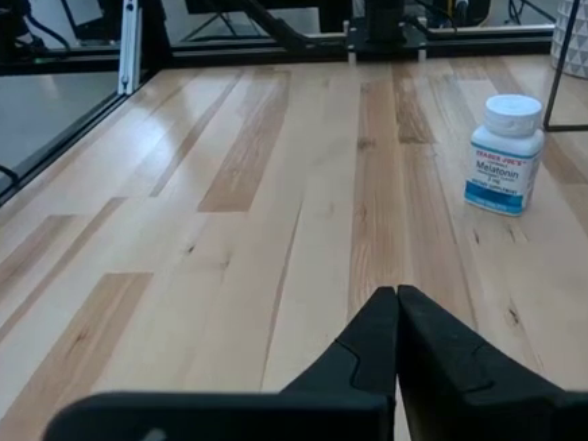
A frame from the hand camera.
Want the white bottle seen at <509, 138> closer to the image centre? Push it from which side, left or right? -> Right.
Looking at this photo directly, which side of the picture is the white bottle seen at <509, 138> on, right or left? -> Right.
